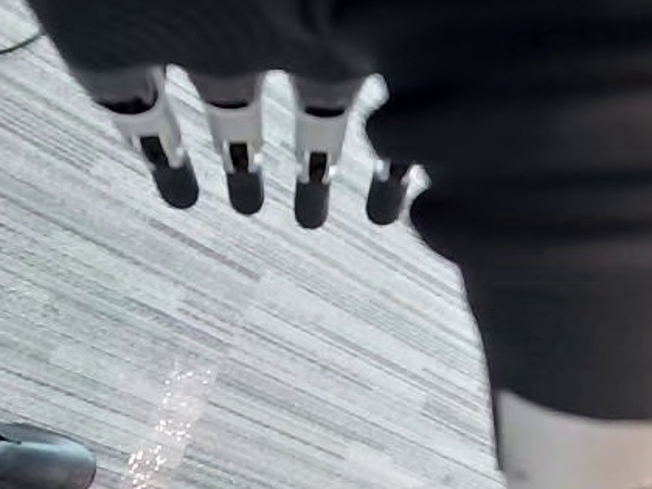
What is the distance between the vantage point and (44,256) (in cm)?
54.4

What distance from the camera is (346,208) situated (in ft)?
2.49

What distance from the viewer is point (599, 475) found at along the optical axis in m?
0.09

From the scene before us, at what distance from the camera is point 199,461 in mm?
553

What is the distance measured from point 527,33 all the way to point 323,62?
0.110ft

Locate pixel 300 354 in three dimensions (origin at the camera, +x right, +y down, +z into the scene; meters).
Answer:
(-0.037, 0.158, 0.653)

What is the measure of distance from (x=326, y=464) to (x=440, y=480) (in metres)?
0.20

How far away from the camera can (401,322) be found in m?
0.74

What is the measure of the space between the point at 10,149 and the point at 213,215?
0.25 m

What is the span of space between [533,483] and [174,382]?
0.54 metres

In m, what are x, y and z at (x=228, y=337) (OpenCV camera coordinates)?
(-0.132, 0.126, 0.615)

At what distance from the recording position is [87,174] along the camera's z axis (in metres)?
0.59

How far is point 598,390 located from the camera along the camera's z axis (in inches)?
3.11

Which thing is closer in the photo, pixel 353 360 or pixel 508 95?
pixel 508 95

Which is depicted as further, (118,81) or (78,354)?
(78,354)

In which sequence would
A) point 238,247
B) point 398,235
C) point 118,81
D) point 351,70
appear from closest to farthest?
point 351,70 < point 118,81 < point 238,247 < point 398,235

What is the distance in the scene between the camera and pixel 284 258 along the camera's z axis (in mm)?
684

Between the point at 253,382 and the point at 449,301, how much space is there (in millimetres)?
368

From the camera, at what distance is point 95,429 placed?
1.687 feet

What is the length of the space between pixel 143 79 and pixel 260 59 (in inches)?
1.21

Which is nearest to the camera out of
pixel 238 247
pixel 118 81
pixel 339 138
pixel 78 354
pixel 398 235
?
pixel 118 81

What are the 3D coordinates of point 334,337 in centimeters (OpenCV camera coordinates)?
(1.2, 13.9, 68.5)

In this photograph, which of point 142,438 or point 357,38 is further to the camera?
point 142,438
